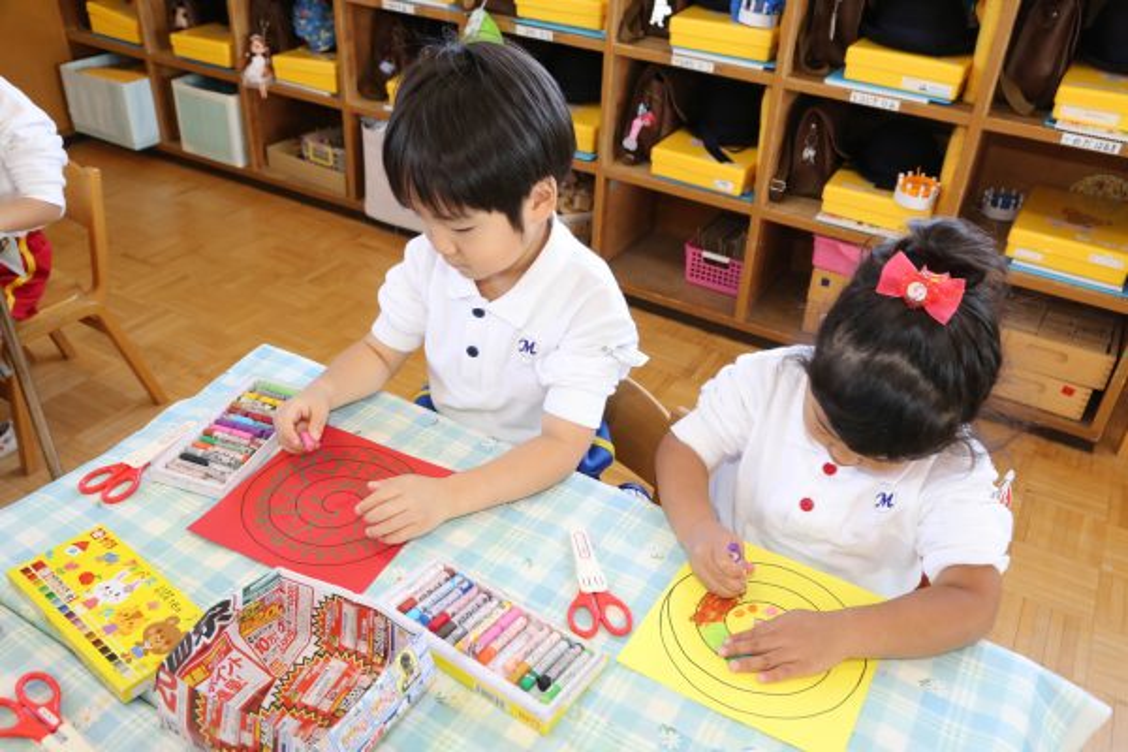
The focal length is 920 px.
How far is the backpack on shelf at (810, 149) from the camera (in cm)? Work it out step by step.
Opposite edges: (826, 100), (798, 196)
True size: about 25.8 cm
Size in pixels = sqrt((826 - 798)^2 + (196 - 100)^2) = 100 px
Depth = focal length * true size / size in pixels = 920 * 25.8 / 100 = 237.4 cm
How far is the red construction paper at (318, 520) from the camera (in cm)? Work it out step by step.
Opposite edges: (190, 527), (448, 471)
True size: about 28.8 cm
Size in pixels = sqrt((448 - 190)^2 + (527 - 471)^2) = 264 px
Depth = focal length * true size / size in pixels = 920 * 28.8 / 264 = 100.4 cm
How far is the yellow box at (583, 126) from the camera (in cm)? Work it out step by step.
Opposite edges: (585, 104), (587, 153)
True size: about 13.8 cm
Size in pixels = sqrt((587 - 585)^2 + (153 - 104)^2) = 49 px
Depth = focal length * true size / size in pixels = 920 * 13.8 / 49 = 259.1 cm
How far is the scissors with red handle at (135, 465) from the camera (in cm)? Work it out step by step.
Opposite edges: (76, 485), (194, 427)
True size: about 14.7 cm
Size in pixels = sqrt((194 - 76)^2 + (485 - 427)^2) = 131 px
Depth = focal length * true size / size in pixels = 920 * 14.7 / 131 = 103.2 cm
